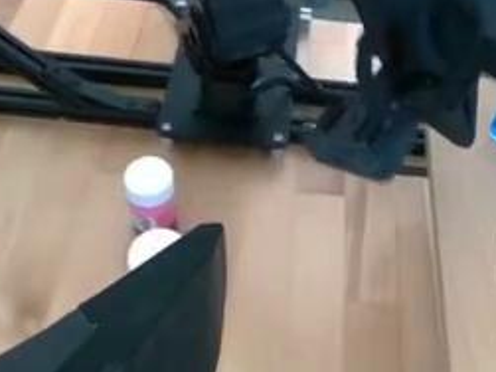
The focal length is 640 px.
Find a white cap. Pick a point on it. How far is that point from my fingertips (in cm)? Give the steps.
Where the fingertips would meet: at (375, 249), depth ≈ 10.9 cm
White cap: at (147, 177), depth ≈ 50.0 cm
Forward = object depth - fingertip depth = 50.0 - 10.9 = 39.1 cm
Right of the fingertips ≈ -14.1 cm
Down from the fingertips ≈ 1.0 cm
Total distance = √(forward² + right² + down²) = √(39.1² + (-14.1)² + 1.0²) = 41.6 cm
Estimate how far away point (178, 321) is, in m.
0.076
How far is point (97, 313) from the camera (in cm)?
7.2
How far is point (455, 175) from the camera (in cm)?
44.4
